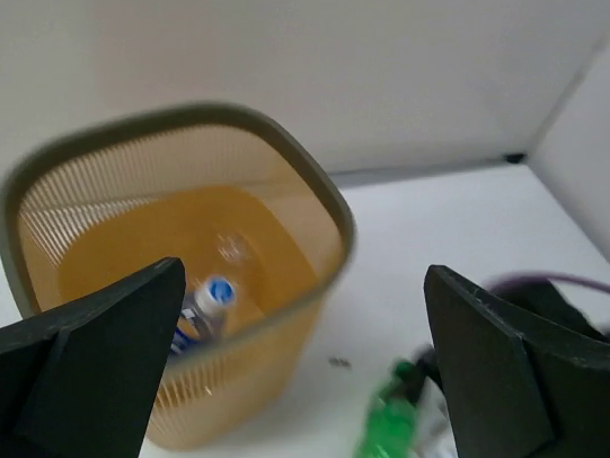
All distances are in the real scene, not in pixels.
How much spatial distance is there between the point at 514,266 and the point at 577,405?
77.3 centimetres

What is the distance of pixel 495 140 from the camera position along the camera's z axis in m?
0.907

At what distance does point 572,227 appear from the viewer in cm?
84.0

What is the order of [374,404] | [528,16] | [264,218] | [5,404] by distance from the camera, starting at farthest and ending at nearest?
[528,16] → [374,404] → [264,218] → [5,404]

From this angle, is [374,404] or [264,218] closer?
[264,218]

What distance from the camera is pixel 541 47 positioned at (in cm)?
73.5

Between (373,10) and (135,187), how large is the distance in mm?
397

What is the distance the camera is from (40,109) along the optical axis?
1.924ft

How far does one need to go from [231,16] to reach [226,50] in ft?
0.154

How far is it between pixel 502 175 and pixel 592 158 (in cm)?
16.5

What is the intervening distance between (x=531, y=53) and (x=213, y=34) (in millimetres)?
538

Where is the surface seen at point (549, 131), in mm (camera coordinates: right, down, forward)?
(515, -205, 906)

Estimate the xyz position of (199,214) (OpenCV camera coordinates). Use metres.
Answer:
(-0.125, -0.017, 0.527)

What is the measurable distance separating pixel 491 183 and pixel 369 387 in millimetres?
517

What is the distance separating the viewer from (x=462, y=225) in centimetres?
80.5

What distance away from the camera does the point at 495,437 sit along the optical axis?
0.090 m

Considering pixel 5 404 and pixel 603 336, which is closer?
pixel 5 404

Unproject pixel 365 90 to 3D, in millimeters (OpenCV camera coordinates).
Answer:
(99, -223, 709)

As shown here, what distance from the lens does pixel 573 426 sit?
0.203 ft

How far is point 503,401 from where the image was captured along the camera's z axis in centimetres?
8.6

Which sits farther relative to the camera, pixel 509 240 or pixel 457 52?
pixel 509 240

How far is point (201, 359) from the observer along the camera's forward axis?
0.965 feet

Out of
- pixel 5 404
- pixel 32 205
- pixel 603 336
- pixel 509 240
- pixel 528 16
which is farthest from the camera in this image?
pixel 509 240
